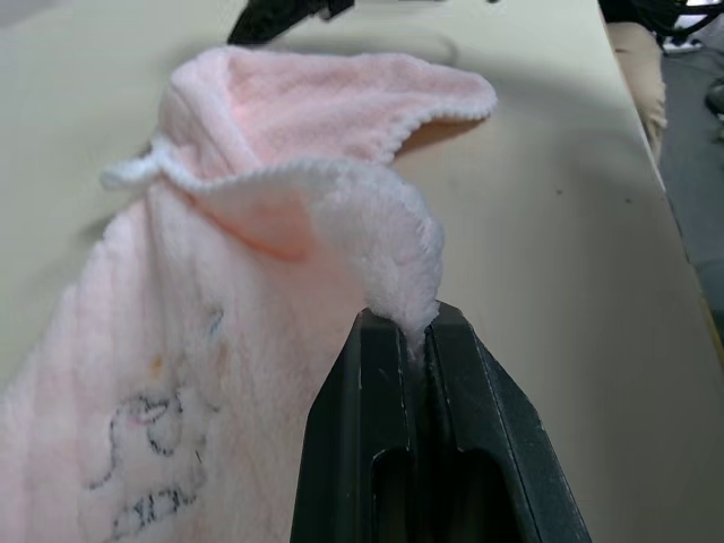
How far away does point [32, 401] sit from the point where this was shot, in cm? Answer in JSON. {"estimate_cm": 14.1}
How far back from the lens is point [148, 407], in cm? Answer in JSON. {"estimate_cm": 14.2}
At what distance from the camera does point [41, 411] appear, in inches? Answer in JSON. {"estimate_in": 5.5}
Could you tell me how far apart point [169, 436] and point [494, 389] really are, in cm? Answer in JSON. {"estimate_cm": 11.0}
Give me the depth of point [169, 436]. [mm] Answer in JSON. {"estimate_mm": 136}
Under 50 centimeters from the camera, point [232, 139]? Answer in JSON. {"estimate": true}
